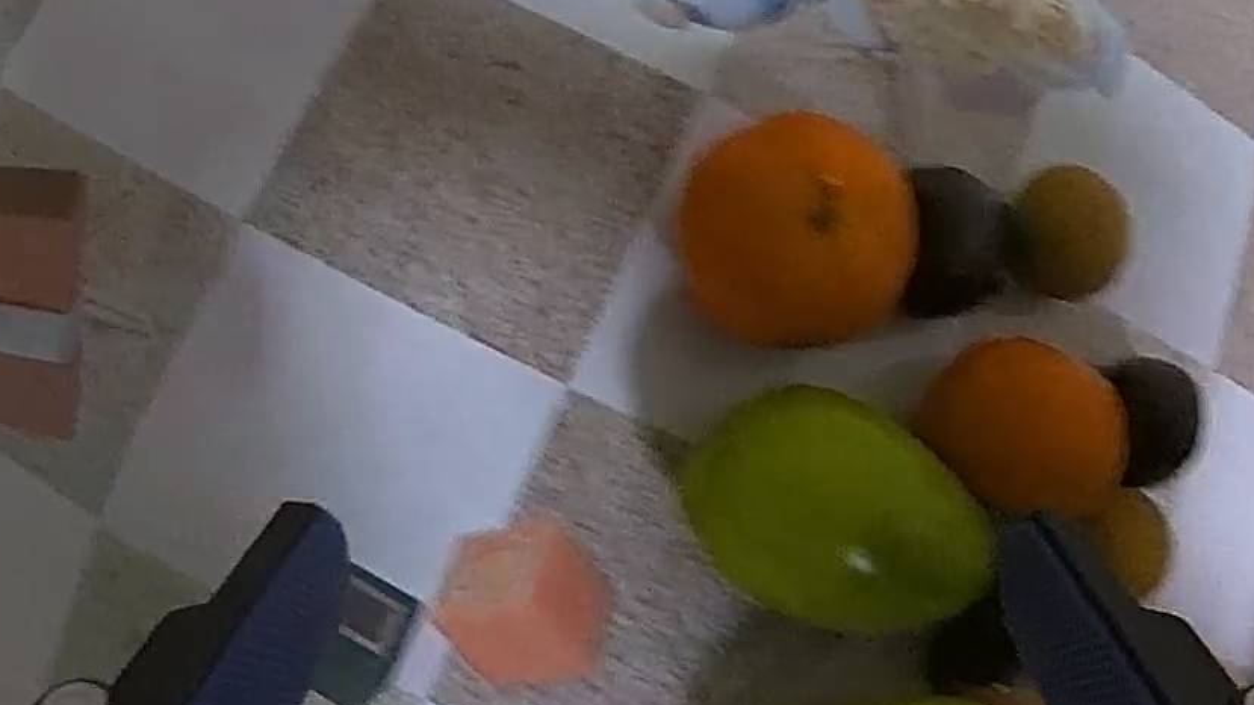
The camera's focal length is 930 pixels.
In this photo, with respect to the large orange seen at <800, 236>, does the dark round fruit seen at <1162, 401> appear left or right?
right

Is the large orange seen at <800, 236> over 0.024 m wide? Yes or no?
yes

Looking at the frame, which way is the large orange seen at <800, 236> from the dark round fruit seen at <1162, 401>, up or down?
up

